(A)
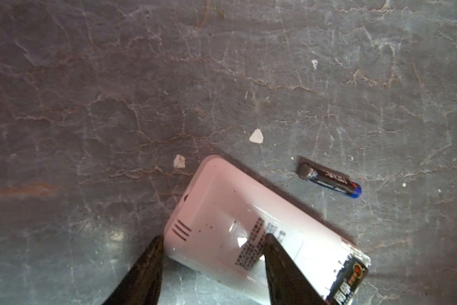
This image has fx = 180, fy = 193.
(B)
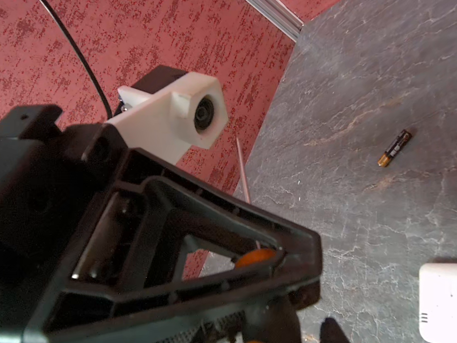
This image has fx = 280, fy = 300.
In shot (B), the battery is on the right.
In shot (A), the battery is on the right.
